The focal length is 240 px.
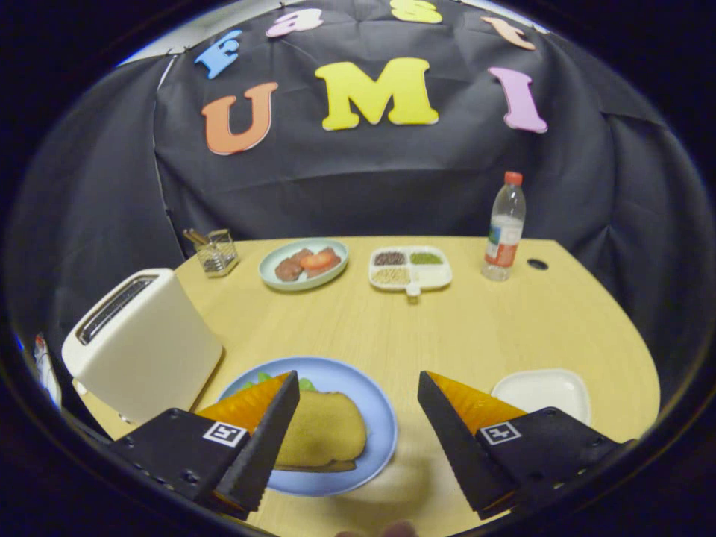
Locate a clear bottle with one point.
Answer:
(504, 227)

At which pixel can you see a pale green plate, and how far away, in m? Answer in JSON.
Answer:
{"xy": [303, 265], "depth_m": 0.505}

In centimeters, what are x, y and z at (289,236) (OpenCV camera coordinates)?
(-23.9, -12.9, 80.3)

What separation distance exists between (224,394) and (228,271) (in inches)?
16.04

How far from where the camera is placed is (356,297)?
16.67 inches

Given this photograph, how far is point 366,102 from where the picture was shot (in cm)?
54.7

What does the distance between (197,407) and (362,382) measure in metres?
0.23

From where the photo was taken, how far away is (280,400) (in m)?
0.10

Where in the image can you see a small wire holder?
(215, 253)

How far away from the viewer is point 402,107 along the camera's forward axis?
54.0 centimetres

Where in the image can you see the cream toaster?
(143, 347)

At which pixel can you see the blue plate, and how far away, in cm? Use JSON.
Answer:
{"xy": [375, 400], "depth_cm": 21.3}

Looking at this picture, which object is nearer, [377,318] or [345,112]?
[377,318]

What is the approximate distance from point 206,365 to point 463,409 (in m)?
0.31

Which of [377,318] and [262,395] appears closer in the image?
[262,395]

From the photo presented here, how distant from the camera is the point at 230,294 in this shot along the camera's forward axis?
1.515 ft

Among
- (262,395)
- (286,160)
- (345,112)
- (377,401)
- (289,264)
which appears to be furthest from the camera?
(286,160)

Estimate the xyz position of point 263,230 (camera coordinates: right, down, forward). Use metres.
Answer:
(-0.335, -0.154, 0.798)

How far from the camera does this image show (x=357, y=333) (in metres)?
0.34

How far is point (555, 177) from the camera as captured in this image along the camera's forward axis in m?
0.55

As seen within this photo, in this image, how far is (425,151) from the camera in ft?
1.99

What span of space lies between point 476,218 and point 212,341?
30.59 inches

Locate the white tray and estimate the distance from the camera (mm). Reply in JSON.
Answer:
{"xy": [542, 391], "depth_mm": 181}
